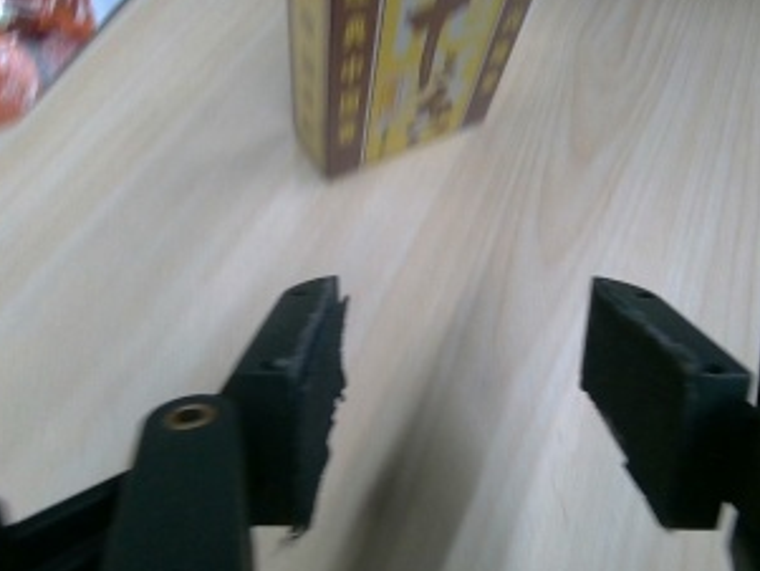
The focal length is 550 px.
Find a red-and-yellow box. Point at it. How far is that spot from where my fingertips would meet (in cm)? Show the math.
Where the fingertips would meet: pixel (466, 316), depth ≈ 11.2 cm
Red-and-yellow box: pixel (400, 44), depth ≈ 13.4 cm
Ahead = object depth - fingertip depth = 13.4 - 11.2 = 2.2 cm
Right of the fingertips ≈ -1.4 cm
Down from the fingertips ≈ -6.6 cm
Total distance = √(ahead² + right² + down²) = √(2.2² + (-1.4)² + (-6.6)²) = 7.1 cm
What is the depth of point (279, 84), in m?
0.18
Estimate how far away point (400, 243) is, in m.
0.16
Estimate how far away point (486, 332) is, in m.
0.15
